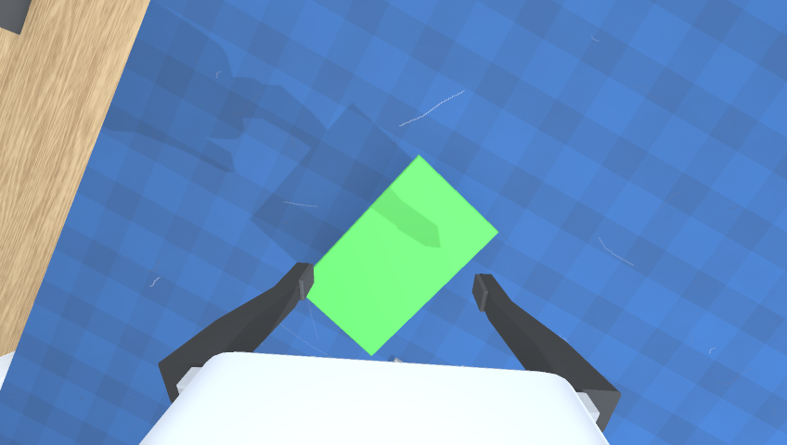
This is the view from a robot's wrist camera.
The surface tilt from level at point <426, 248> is 0°.
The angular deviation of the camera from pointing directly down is 7°.
